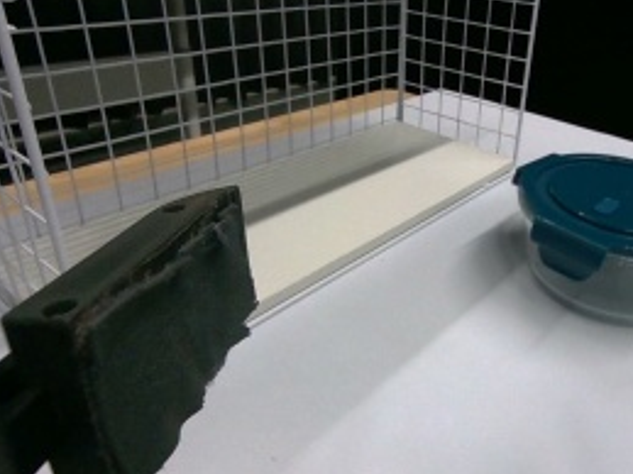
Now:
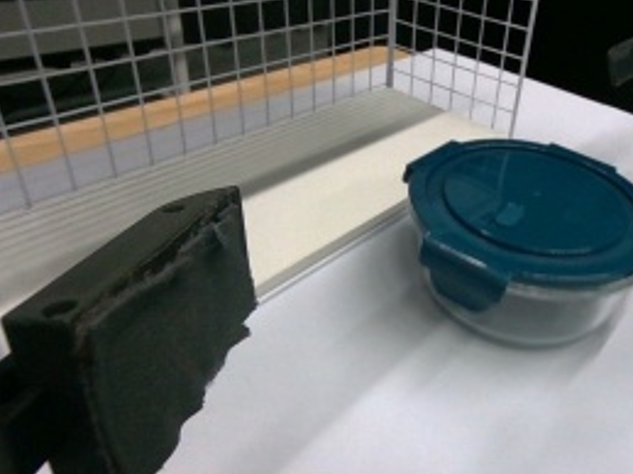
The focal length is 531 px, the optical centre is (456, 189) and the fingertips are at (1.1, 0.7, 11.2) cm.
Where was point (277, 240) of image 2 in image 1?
[300, 250]
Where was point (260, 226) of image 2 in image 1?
[279, 241]
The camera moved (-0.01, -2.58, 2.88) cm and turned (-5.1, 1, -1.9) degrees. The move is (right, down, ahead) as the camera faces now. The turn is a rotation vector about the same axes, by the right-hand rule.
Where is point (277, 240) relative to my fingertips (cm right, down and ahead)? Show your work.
In image 1: (300, 250)
Lens distortion: small
With the camera's turn undone = (300, 250) rotated by (5.1, -1, 1.9) degrees = (290, 197)
Shift in y = 197 - 240 = -43 px
Pixels from centre = 197 - 189 = 8 px
Depth = (focal length * move down - pixels from centre * move ahead) / shift = (531 * (-2.58) - 8 * 2.88) / (-43) = (-1369.98 - 23.04) / (-43) = -1393.02 / (-43) = 32.4 cm
Right of the camera = (x - centre x) * depth / focal length = (277 - 456) * 32.4 / 531 = -10.9 cm
Down from the camera = (y - centre y) * depth / focal length = (240 - 189) * 32.4 / 531 = 3.1 cm
From the fingertips = (right, down, depth) - fingertips = (-10.9, 3.1, 32.4) - (1.1, 0.7, 11.2) = (-12.0, 2.4, 21.2) cm
Between the fingers? no
